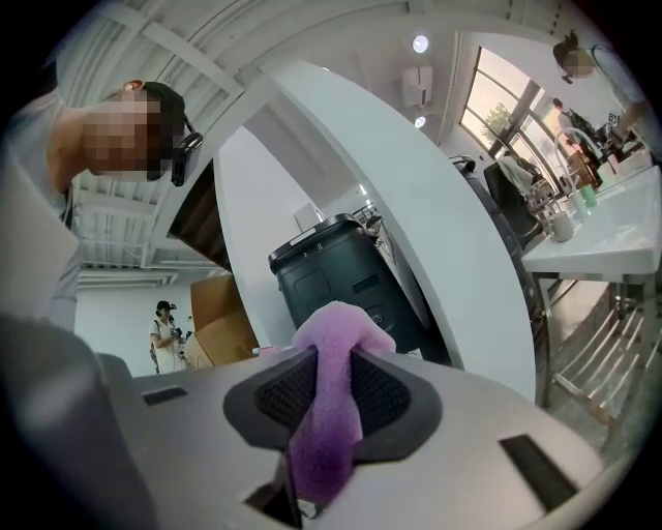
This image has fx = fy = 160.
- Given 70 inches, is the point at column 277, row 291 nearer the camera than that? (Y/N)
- Y
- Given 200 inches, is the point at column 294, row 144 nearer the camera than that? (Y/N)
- Y
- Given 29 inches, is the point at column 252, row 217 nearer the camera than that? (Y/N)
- N
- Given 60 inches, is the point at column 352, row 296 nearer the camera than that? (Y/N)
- Y
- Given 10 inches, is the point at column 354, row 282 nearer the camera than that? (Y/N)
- N
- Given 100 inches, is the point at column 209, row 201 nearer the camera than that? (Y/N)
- Y
